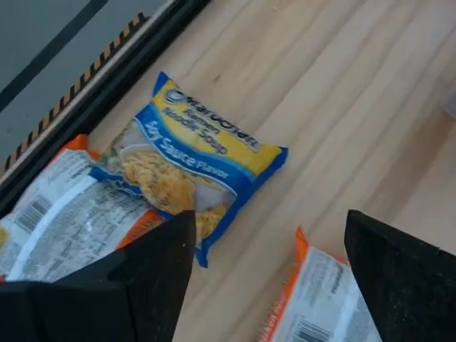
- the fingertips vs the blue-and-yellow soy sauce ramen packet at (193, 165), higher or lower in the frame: lower
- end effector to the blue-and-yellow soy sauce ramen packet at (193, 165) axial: 0.129 m
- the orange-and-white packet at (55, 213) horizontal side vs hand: left
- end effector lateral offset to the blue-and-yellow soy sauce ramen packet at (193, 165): 0.052 m left
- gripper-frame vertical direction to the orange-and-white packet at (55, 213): down
